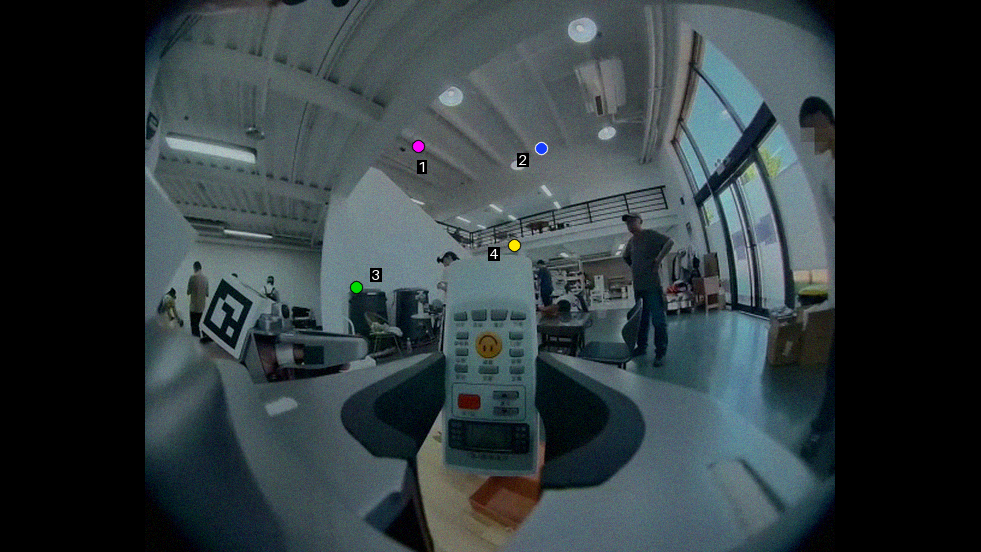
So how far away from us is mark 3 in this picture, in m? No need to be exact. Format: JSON {"value_m": 2.5}
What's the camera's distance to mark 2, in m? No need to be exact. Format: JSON {"value_m": 5.5}
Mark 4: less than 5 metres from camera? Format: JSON {"value": false}
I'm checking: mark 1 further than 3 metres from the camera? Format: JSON {"value": true}
